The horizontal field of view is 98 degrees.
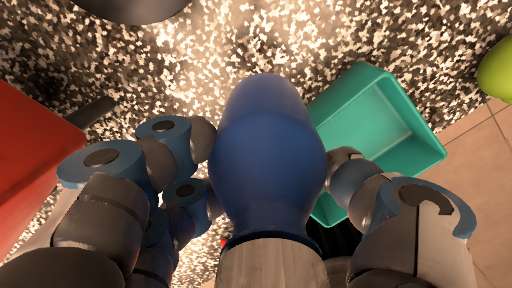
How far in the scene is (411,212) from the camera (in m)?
0.07

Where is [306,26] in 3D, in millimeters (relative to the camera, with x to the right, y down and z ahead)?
(51, -120, 229)

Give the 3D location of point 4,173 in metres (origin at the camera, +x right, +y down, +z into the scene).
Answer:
(-0.145, 0.017, 0.130)

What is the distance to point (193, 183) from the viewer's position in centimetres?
11.1

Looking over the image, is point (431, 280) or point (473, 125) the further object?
point (473, 125)

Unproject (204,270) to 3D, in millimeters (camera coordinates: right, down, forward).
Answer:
(-101, 248, 442)

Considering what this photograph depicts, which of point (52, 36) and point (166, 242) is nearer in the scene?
point (166, 242)

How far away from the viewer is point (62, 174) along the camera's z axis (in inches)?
2.47

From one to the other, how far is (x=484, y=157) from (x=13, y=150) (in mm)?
2046

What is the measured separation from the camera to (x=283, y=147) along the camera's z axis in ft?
0.27

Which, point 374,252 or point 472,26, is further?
point 472,26

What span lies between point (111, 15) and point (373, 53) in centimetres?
26.5

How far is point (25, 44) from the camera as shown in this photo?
236 mm

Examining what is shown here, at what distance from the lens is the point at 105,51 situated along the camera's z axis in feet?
0.79

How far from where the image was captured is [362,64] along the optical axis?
23.0 cm

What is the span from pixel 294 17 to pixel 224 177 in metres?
0.20

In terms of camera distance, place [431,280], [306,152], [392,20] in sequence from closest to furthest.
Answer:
[431,280]
[306,152]
[392,20]

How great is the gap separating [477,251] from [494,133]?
1.21 m

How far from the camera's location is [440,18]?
8.92 inches

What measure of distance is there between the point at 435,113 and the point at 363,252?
0.970ft

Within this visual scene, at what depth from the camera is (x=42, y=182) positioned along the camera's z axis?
16.1 cm

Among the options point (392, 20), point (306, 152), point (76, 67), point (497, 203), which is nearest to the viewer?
point (306, 152)

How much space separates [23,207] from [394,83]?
0.31 metres
